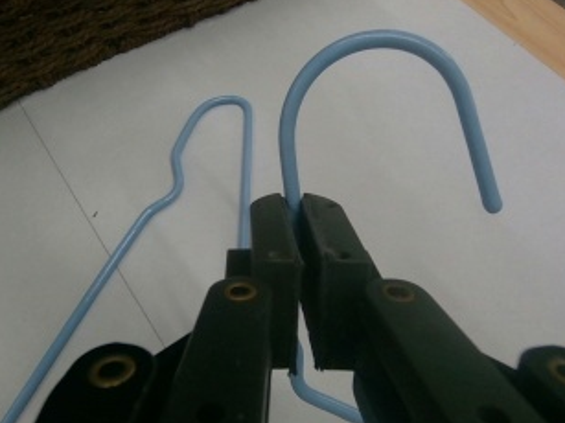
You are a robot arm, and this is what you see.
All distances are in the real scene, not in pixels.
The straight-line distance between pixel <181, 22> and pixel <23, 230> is 15.8 centimetres.
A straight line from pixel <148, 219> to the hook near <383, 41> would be 14.6 centimetres long.
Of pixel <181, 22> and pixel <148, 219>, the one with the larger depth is pixel <181, 22>.
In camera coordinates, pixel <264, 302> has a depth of 6.6 centimetres.
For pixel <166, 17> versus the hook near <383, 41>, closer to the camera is the hook near <383, 41>.
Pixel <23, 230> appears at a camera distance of 19.0 centimetres.
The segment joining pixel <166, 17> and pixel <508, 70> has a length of 22.6 centimetres.
